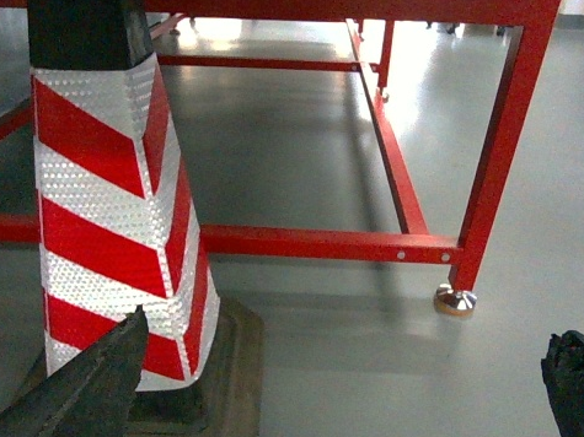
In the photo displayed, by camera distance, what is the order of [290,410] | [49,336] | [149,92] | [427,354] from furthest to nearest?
[427,354] → [290,410] → [49,336] → [149,92]

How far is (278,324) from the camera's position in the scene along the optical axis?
91.1 centimetres

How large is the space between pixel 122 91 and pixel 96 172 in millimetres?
92

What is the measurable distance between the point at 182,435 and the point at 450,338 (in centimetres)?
50.2

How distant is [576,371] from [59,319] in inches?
24.28

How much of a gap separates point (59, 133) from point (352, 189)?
38.22 inches

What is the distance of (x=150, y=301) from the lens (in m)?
0.591

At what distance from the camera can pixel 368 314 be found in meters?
0.946

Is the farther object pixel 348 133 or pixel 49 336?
pixel 348 133

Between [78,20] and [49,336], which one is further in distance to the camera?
[49,336]

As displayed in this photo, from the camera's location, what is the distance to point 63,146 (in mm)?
510

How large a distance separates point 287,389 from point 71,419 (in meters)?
0.754

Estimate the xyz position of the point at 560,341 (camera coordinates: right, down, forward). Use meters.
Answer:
(0.058, 0.027, 0.108)

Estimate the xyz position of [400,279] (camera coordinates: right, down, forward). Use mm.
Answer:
(228, 129, 1046)

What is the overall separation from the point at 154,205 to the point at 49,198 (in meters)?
0.112

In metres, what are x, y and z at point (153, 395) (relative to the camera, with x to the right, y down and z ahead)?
(-0.185, 0.237, 0.655)

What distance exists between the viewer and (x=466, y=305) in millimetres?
951

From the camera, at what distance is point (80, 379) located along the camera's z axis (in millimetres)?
79

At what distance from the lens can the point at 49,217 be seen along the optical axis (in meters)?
0.542

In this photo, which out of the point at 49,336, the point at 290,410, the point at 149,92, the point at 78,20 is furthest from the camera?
the point at 290,410

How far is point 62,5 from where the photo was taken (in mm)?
460

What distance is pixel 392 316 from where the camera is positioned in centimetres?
94.5
